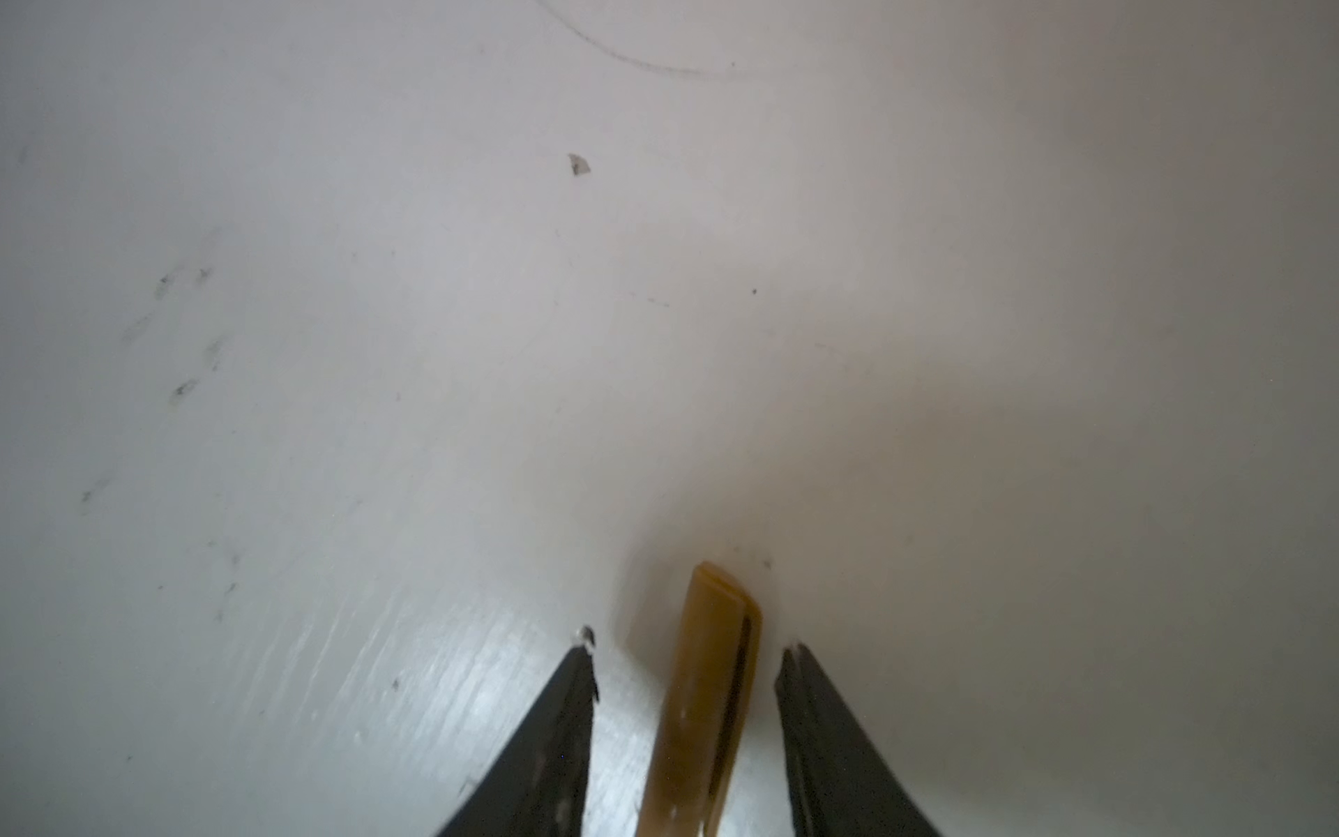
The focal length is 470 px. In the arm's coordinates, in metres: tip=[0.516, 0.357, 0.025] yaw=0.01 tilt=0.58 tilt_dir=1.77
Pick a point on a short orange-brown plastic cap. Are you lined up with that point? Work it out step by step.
Short orange-brown plastic cap: pixel (706, 688)
Spot straight below the gripper: (683, 665)
Gap right in the picture ≈ 0.004 m
Gap up in the picture ≈ -0.004 m
Picture right, in the arm's axes = (cos(yaw), sin(yaw)) = (cos(0.01), sin(0.01)) = (1.000, 0.010)
Picture up, in the arm's axes = (-sin(yaw), cos(yaw)) = (-0.010, 1.000)
Move = gap right * picture right + gap up * picture up = 0.004 * (1.000, 0.010) + (-0.004) * (-0.010, 1.000) = (0.004, -0.004) m
Target = tip + move = (0.516, 0.357) + (0.004, -0.004) = (0.520, 0.353) m
Length of the move = sqrt(0.004^2 + (-0.004)^2) = 0.006 m
Lined up (within 0.02 m)? 0.006 < 0.02, so yes
